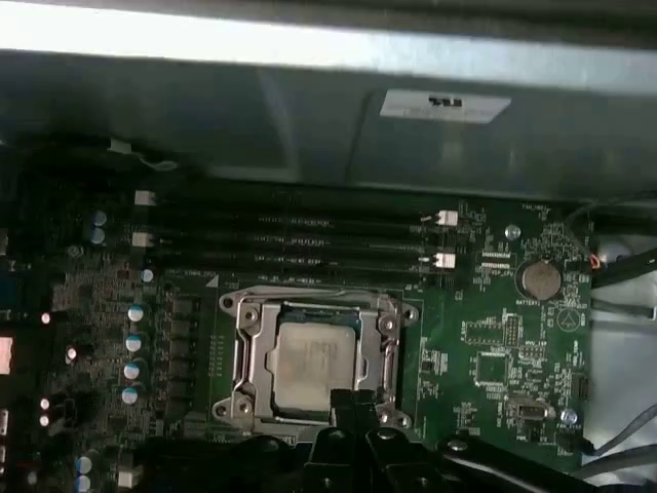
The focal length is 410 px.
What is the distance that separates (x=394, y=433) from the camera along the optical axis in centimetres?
11.4

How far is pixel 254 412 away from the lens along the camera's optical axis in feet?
0.673

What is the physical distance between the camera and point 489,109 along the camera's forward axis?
0.105m

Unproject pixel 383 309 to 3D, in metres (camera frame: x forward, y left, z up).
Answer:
(0.209, -0.029, -0.030)

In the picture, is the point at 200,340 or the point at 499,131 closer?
the point at 499,131

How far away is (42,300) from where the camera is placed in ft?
0.689

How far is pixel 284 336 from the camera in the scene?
0.204m

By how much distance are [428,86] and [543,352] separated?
17.6 centimetres

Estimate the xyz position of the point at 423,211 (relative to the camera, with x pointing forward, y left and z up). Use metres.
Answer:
(0.213, -0.051, 0.021)

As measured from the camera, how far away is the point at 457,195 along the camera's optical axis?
21.0 cm

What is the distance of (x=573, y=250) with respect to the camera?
0.703 feet

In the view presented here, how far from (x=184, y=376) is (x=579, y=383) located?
20.4 centimetres

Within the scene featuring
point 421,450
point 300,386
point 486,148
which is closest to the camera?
point 421,450

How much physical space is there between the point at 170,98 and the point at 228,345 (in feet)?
0.433

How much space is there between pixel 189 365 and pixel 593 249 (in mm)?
231

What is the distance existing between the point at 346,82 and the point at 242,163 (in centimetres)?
10.3

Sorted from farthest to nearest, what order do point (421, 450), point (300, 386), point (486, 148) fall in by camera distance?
point (300, 386) > point (486, 148) > point (421, 450)

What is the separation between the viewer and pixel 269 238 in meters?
0.212

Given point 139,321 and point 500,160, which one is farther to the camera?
point 139,321

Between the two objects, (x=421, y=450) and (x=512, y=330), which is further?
(x=512, y=330)

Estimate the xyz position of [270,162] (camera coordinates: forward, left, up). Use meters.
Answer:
(0.183, 0.025, 0.039)

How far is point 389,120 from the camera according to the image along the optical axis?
0.386 ft

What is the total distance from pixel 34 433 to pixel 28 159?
13.7cm
